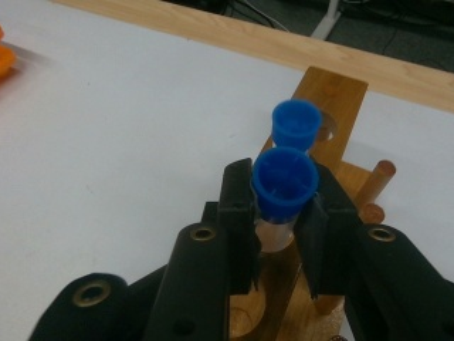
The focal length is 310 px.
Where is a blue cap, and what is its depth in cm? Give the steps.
Position in the image: (284, 171)
Edge pixels: (277, 148), (294, 216)
Apparent size = √((294 − 277)² + (216 − 148)²) = 70 px
True size ≈ 1.8 cm
Distance from the camera = focal length × true size / apparent size = 310 × 1.8 / 70 = 8.0 cm
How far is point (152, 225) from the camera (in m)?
0.211
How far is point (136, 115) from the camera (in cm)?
27.4
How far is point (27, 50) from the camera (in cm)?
32.9
